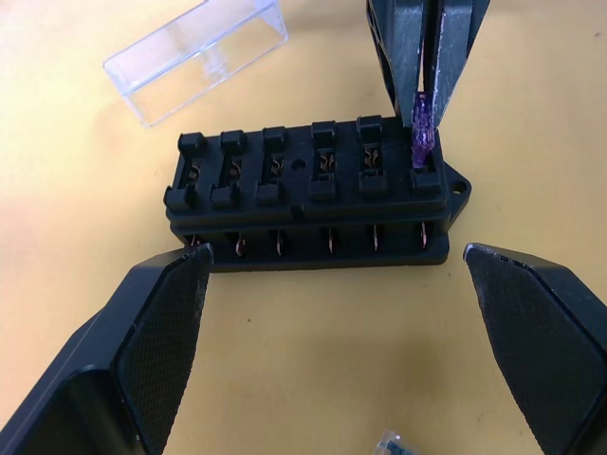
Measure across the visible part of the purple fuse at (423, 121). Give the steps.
Actual span ~ 2.2 cm
Edges: (423, 93), (423, 165)
Span in pixels = 165 - 93 = 72 px
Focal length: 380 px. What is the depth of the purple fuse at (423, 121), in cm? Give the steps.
Depth = focal length * actual span / span in pixels = 380 * 2.2 / 72 = 11.6 cm
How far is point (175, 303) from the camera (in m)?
0.077
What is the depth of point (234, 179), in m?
0.137
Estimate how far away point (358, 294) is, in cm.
13.1
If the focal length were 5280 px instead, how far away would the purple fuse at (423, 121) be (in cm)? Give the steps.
Depth = focal length * actual span / span in pixels = 5280 * 2.2 / 72 = 161.3 cm
